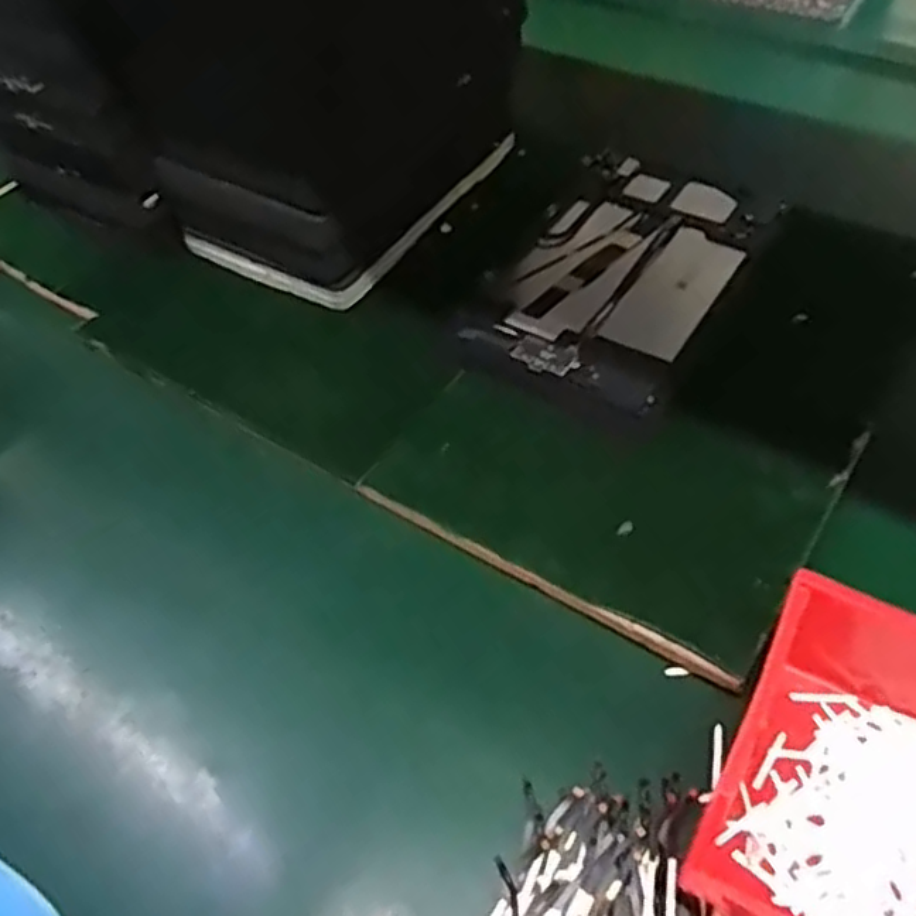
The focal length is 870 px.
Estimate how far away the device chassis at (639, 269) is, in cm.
60.2
